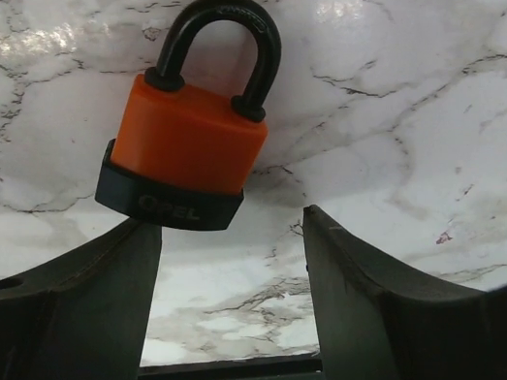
lateral correction for the orange padlock at (178,164) ... left
the black shackle at (217,7) from gripper fingertips ... 78 mm
